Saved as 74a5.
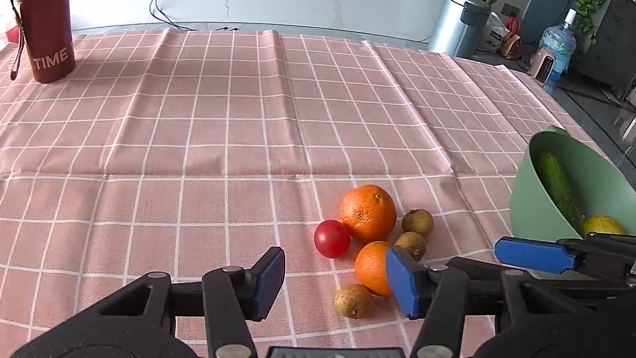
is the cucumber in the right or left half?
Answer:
right
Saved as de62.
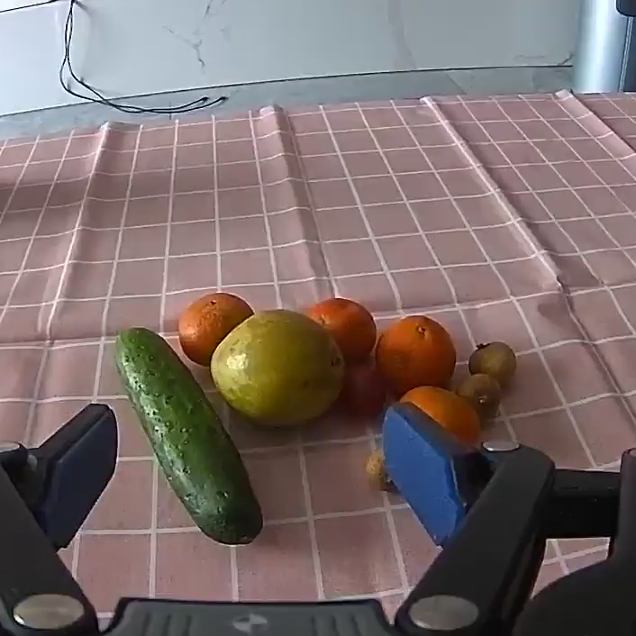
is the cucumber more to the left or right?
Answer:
left
